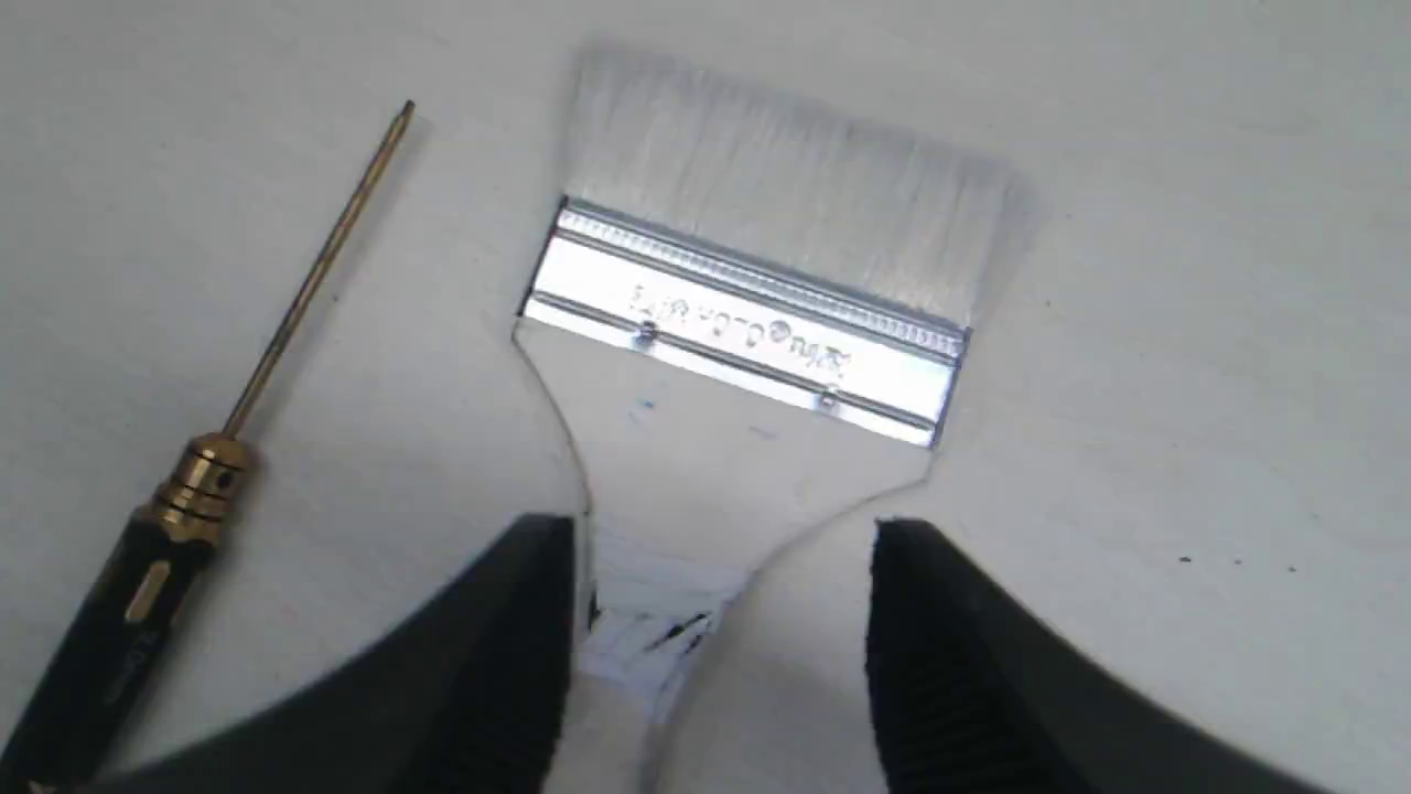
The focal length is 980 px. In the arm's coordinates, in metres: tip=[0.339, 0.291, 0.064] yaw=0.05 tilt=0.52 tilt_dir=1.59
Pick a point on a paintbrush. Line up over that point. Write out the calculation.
Paintbrush: pixel (742, 329)
Going straight down, the gripper lands at: (705, 557)
Error right in the picture ≈ 0.007 m
Error up in the picture ≈ 0.051 m
Picture right, in the arm's axes = (cos(yaw), sin(yaw)) = (cos(0.05), sin(0.05)) = (0.999, 0.050)
Picture up, in the arm's axes = (-sin(yaw), cos(yaw)) = (-0.050, 0.999)
Move = error right · picture right + error up · picture up = 0.007 · (0.999, 0.050) + 0.051 · (-0.050, 0.999) = (0.004, 0.051) m
Target = tip + move = (0.339, 0.291) + (0.004, 0.051) = (0.343, 0.342) m
Length of the move = √(0.004² + 0.051²) = 0.051 m
Lined up before moving (within 0.02 m)? 0.051 ≥ 0.02, so no
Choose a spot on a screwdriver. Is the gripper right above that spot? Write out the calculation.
Screwdriver: pixel (115, 641)
Going straight down, the gripper lands at: (705, 557)
Error right in the picture ≈ -0.116 m
Error up in the picture ≈ -0.019 m
Picture right, in the arm's axes = (cos(yaw), sin(yaw)) = (cos(0.05), sin(0.05)) = (0.999, 0.050)
Picture up, in the arm's axes = (-sin(yaw), cos(yaw)) = (-0.050, 0.999)
Move = error right · picture right + error up · picture up = -0.116 · (0.999, 0.050) + (-0.019) · (-0.050, 0.999) = (-0.115, -0.025) m
Target = tip + move = (0.339, 0.291) + (-0.115, -0.025) = (0.224, 0.266) m
Length of the move = √((-0.115)² + (-0.025)²) = 0.118 m
Lined up (within 0.02 m)? 0.118 ≥ 0.02, so no
